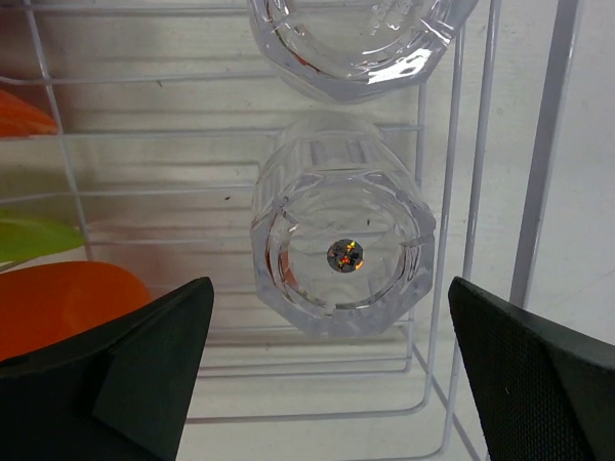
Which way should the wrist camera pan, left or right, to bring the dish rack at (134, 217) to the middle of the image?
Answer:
left
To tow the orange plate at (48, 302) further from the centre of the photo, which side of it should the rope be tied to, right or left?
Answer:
left
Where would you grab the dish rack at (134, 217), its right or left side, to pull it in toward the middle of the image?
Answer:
right
